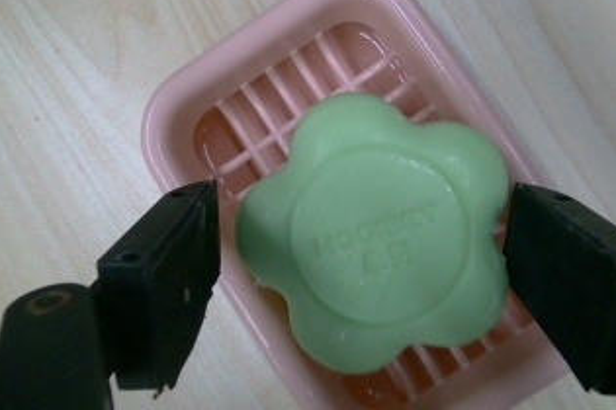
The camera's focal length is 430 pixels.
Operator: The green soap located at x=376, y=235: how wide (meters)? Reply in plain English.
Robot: The green soap located at x=376, y=235 has a width of 0.056 m.
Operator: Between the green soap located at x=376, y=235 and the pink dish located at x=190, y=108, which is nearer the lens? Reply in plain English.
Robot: Of the green soap located at x=376, y=235 and the pink dish located at x=190, y=108, the one nearer the lens is the green soap.
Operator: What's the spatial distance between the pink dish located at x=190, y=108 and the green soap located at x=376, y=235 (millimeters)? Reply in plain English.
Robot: The estimated distance from the green soap located at x=376, y=235 to the pink dish located at x=190, y=108 is 62 mm.
